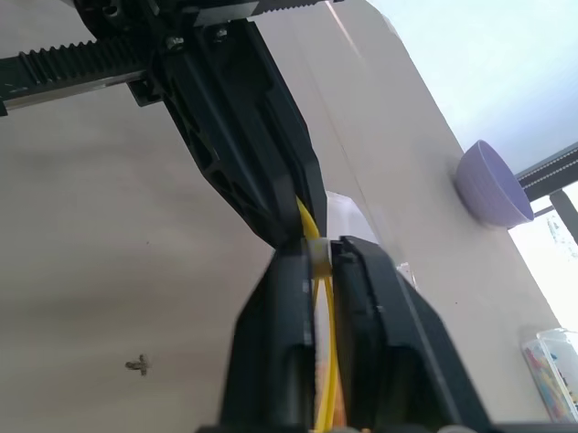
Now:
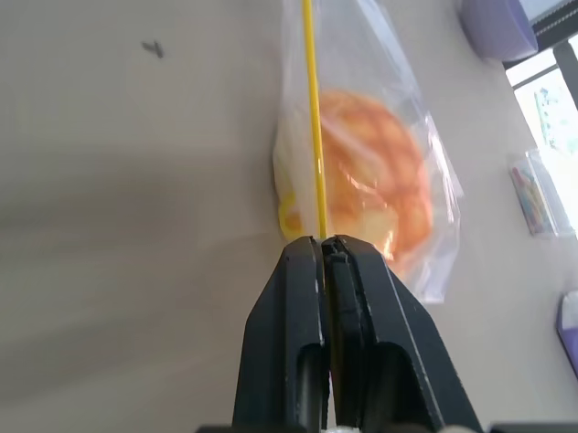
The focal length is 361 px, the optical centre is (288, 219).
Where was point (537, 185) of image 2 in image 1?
[553, 369]
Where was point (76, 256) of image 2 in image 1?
out of view
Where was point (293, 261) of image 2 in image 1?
on the gripper
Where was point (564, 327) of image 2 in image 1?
out of view
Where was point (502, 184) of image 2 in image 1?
[514, 369]
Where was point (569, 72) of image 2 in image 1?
[568, 217]
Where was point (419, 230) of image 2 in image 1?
out of view
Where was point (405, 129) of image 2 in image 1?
hidden
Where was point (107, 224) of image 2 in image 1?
out of view
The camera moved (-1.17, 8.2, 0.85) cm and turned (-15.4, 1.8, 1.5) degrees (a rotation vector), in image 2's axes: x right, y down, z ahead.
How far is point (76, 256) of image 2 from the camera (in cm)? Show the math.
Same point in image 1: out of view, so can't triangulate
Depth by eye ≈ 10.0 cm
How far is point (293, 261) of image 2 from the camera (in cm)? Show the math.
Same point in image 1: it moves with the camera, so can't triangulate
Depth by eye ≈ 7.6 cm
